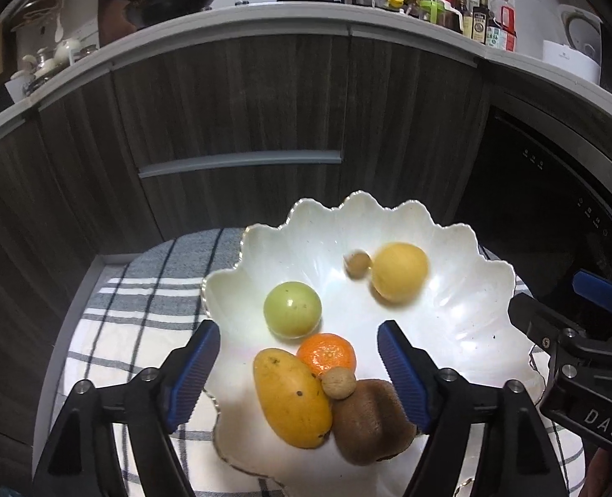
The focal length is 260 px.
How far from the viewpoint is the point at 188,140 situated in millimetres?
577

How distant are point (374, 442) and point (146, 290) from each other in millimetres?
274

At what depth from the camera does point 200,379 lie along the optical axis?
3.17 inches

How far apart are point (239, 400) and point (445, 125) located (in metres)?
0.753

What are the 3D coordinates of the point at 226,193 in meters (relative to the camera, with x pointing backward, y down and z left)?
(-0.698, -0.159, 0.226)

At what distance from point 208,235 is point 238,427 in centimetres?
25.1

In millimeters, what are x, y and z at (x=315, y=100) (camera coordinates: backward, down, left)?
(-538, -354, -25)

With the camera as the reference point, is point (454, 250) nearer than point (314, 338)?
No

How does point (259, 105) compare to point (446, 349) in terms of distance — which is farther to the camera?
point (259, 105)

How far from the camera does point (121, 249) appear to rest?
81.4 cm

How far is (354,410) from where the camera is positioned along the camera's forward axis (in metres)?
0.133

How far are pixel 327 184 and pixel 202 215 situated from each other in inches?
15.37

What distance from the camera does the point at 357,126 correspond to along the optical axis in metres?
0.588

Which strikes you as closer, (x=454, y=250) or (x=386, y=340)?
(x=386, y=340)

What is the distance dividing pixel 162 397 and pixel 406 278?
209 mm

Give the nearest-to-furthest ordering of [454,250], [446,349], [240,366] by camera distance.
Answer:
[240,366] < [446,349] < [454,250]

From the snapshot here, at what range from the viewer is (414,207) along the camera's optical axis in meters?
0.257

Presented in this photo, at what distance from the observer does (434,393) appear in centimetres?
6.3

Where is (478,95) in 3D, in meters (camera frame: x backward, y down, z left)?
(-0.497, -0.428, -0.482)

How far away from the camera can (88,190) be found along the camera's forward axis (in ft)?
2.016

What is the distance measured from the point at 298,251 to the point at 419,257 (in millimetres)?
117

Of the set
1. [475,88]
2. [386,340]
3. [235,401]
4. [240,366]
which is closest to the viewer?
[386,340]

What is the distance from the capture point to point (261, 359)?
158mm
